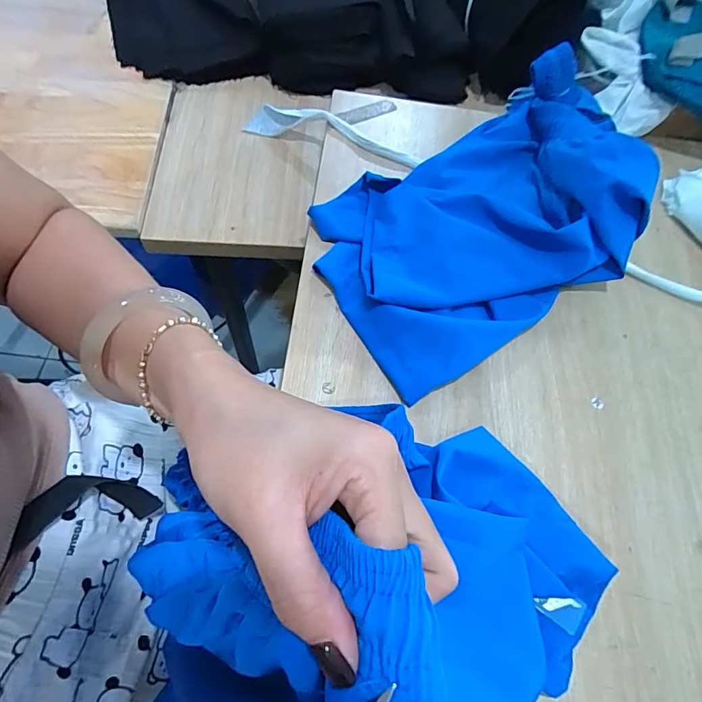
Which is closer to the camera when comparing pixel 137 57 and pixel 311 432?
pixel 311 432

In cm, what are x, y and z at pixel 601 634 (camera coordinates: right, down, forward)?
(19.1, 21.6, 33.9)

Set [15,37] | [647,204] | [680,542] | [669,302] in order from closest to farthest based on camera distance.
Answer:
1. [680,542]
2. [647,204]
3. [669,302]
4. [15,37]

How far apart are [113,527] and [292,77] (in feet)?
2.023

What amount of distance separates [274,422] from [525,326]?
33.9 cm

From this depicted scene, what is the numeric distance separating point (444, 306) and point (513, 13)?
0.565 meters

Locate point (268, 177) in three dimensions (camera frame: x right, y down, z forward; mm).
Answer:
(-107, -226, 578)

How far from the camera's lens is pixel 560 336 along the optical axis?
1.491 feet

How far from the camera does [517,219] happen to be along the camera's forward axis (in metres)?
0.460

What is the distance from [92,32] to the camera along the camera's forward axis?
656 mm

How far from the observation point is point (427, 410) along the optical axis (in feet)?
1.341

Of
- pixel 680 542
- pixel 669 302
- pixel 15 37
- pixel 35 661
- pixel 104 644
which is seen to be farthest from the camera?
pixel 15 37

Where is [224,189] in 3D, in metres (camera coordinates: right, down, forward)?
(-0.161, -0.204, 0.563)

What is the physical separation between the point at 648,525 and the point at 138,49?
850mm

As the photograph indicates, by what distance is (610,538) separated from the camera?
371 millimetres

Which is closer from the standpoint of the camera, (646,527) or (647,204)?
(646,527)

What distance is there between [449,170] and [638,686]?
0.504 metres

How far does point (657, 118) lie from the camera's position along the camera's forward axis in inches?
21.88

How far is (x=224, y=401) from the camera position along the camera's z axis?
0.174 m

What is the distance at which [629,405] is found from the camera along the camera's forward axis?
426 millimetres

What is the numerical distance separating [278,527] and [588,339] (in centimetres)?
41.8

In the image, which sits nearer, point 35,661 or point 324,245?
point 35,661

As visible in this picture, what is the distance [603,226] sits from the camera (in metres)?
0.443
